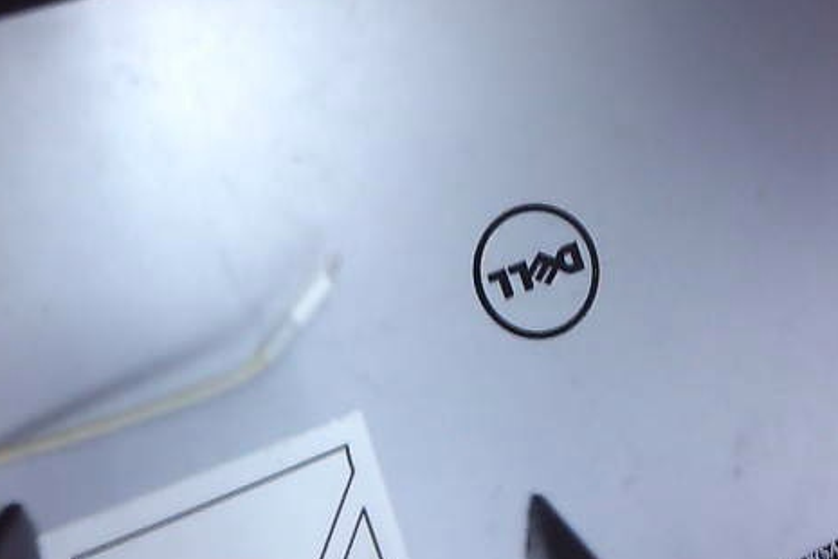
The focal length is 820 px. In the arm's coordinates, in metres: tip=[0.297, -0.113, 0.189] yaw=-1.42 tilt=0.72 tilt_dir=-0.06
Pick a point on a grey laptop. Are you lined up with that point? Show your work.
Grey laptop: pixel (597, 116)
Where the gripper would land, going straight down: (251, 396)
Gap right in the picture ~ 0.106 m
Gap up in the picture ~ 0.088 m
Picture right, in the arm's axes = (cos(yaw), sin(yaw)) = (cos(-1.42), sin(-1.42)) = (0.150, -0.989)
Picture up, in the arm's axes = (-sin(yaw), cos(yaw)) = (0.989, 0.150)
Move = gap right * picture right + gap up * picture up = 0.106 * (0.150, -0.989) + 0.088 * (0.989, 0.150) = (0.103, -0.092) m
Goal = tip + move = (0.297, -0.113) + (0.103, -0.092) = (0.400, -0.205) m
Distance to move = sqrt(0.103**2 + (-0.092)**2) = 0.138 m
Lined up (within 0.02 m)? 0.138 >= 0.02, so no
